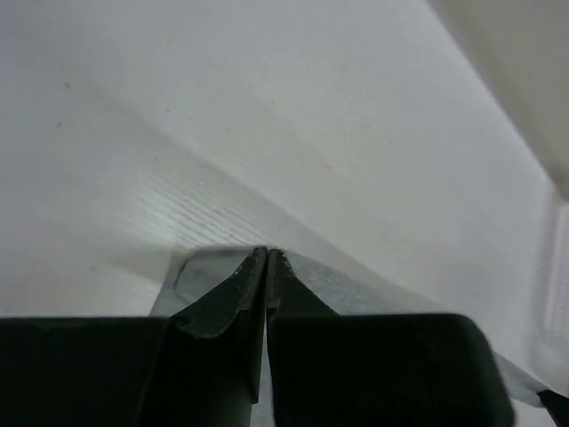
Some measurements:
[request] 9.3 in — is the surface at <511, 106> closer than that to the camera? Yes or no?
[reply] no
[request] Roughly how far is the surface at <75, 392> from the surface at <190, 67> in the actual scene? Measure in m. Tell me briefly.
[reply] The surface at <190, 67> lies at a distance from the surface at <75, 392> of about 0.247 m.
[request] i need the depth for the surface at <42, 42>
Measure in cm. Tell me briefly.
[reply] The surface at <42, 42> appears at a camera distance of 19.3 cm.
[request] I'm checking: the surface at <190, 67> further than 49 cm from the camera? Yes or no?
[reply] no
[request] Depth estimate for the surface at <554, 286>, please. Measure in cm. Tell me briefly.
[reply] The surface at <554, 286> lies at roughly 59.2 cm from the camera.
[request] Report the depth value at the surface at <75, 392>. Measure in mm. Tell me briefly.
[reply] The distance from the camera to the surface at <75, 392> is 30 mm.
